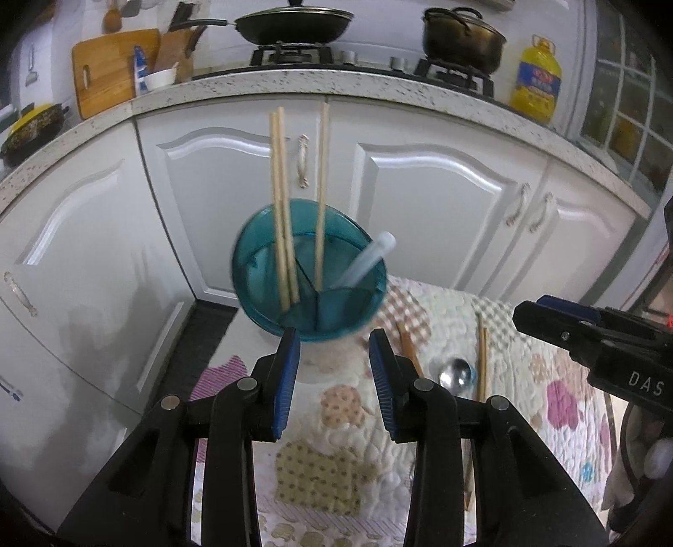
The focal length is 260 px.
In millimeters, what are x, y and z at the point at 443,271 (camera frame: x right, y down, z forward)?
(272, -10, 596)

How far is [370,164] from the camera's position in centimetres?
44.0

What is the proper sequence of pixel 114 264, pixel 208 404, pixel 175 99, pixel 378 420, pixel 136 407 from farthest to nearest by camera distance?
pixel 136 407, pixel 114 264, pixel 175 99, pixel 378 420, pixel 208 404

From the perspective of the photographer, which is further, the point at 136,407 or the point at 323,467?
the point at 136,407

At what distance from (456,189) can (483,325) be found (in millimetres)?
271

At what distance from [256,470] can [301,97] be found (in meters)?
0.509

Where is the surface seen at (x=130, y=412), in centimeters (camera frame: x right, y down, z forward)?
(-56.6, 38.4, 48.2)

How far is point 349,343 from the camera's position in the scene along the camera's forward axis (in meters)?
0.288

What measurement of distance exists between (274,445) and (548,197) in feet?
2.090

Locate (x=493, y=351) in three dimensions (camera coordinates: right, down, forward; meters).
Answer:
(0.210, 0.100, 0.282)

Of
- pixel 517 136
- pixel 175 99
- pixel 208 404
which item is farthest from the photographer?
pixel 175 99

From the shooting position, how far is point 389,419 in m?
0.075

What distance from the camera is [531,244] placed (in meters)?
0.487

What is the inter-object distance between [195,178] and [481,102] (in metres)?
0.586

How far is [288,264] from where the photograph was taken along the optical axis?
0.231 meters

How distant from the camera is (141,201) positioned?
0.500 metres

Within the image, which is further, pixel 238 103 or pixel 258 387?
pixel 238 103

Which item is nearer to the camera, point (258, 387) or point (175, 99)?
point (258, 387)

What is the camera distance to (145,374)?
572 mm

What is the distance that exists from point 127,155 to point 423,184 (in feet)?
2.129

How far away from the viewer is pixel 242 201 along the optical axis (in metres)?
0.534

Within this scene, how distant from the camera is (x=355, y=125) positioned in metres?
0.390

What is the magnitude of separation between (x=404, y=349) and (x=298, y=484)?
18.6 centimetres
